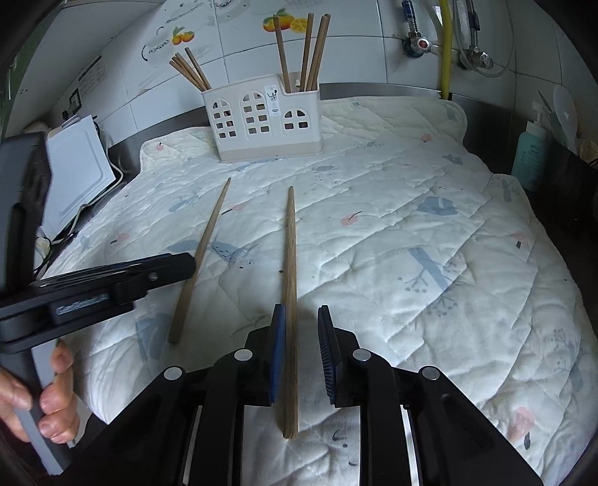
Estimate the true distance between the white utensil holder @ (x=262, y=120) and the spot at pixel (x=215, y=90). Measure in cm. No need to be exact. 10 cm.
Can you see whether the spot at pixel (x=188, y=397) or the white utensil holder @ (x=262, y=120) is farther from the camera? The white utensil holder @ (x=262, y=120).
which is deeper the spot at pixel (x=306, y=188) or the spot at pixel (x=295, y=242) The spot at pixel (x=306, y=188).
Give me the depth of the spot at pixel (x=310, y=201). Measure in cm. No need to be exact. 23 cm.
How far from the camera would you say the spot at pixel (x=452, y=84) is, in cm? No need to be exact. 29 cm.
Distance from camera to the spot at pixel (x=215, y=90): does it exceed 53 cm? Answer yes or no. No.
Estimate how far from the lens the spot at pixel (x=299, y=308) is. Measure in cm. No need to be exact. 14 cm.
